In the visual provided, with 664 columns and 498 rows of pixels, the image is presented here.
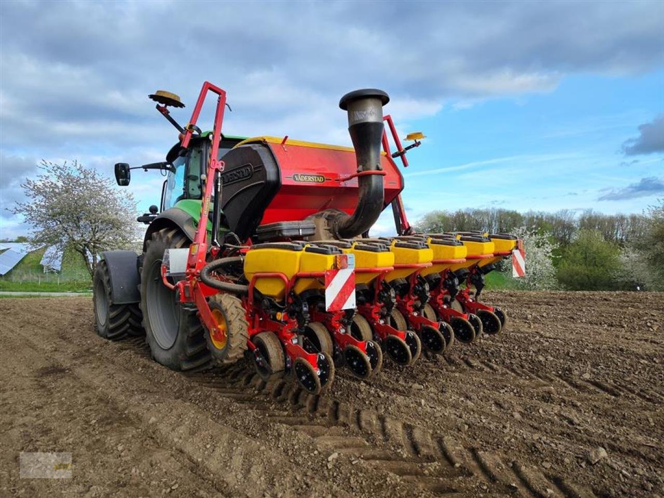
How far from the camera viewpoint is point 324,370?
10.4 feet

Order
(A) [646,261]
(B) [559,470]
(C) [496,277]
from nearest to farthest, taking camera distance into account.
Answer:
(B) [559,470] → (A) [646,261] → (C) [496,277]

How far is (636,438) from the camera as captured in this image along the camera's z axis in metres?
2.96

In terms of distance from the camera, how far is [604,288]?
77.4ft

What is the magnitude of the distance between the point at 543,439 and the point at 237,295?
7.89 feet

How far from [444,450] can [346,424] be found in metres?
0.72

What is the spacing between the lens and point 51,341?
6.57m

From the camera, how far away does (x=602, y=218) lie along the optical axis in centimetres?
3023

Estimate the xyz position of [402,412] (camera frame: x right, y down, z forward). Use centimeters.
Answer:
(53, 122, 340)

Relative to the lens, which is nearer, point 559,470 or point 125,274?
point 559,470

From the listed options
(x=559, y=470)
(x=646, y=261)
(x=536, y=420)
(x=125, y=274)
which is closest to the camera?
(x=559, y=470)

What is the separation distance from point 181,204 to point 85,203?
18.5 m

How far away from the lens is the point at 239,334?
3.37 meters

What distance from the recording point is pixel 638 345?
16.3ft

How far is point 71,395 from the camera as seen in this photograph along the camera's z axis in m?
4.17

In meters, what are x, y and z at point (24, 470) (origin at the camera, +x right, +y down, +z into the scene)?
(-1.93, 1.38, 2.85)

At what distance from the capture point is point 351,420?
3.28 meters

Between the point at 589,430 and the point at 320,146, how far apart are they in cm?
327

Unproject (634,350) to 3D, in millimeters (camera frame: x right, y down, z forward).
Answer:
(3147, 1060, 4730)

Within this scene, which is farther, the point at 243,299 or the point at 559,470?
the point at 243,299

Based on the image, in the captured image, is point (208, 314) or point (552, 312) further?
point (552, 312)

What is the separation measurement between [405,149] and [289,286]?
2.75m

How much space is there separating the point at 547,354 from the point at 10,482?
4.62 m
